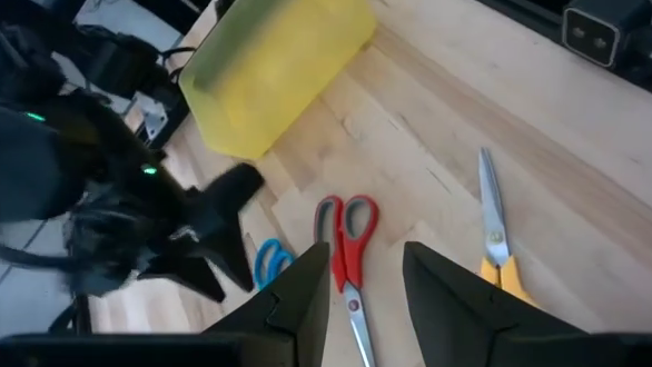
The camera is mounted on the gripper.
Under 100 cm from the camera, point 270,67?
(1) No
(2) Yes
2
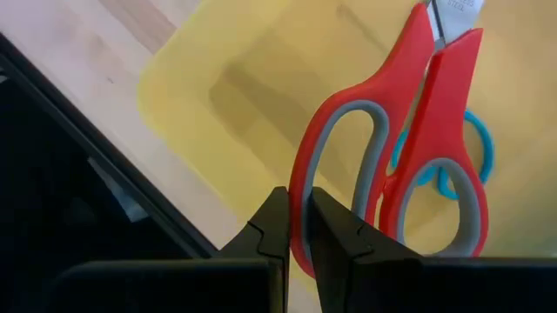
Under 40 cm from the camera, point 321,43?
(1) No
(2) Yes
2
